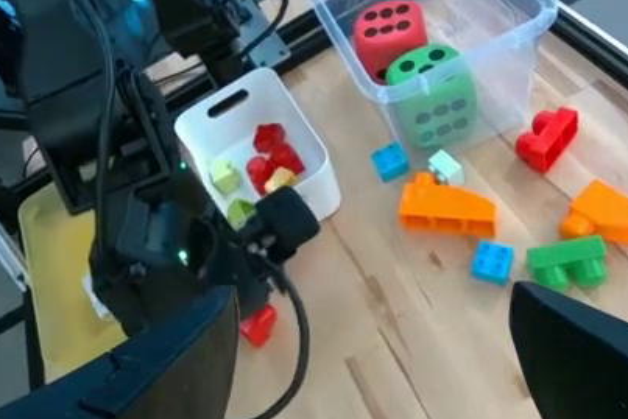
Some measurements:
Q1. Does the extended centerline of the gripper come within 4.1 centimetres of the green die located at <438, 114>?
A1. Nope

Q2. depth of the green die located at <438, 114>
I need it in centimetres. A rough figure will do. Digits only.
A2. 50

